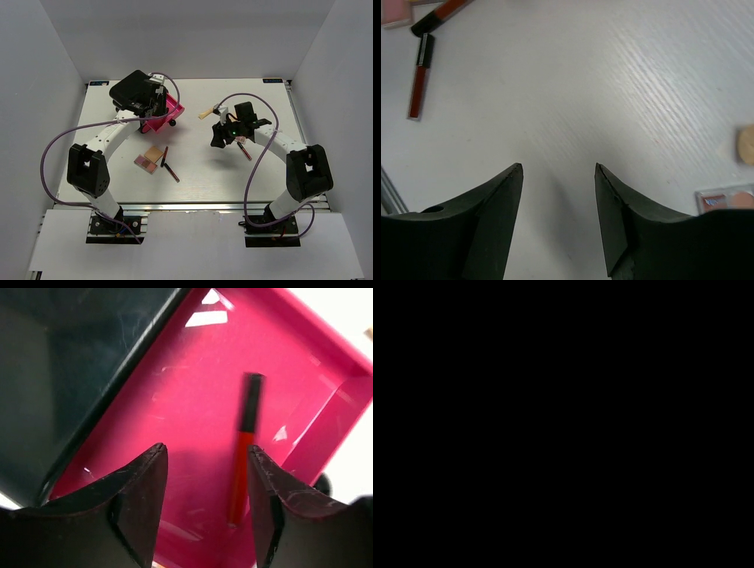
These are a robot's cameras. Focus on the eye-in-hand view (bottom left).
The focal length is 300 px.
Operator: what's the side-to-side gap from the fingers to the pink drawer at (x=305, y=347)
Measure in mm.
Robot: 64 mm right or so.
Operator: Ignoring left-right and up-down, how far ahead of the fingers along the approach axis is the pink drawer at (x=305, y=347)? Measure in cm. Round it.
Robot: 8 cm ahead.
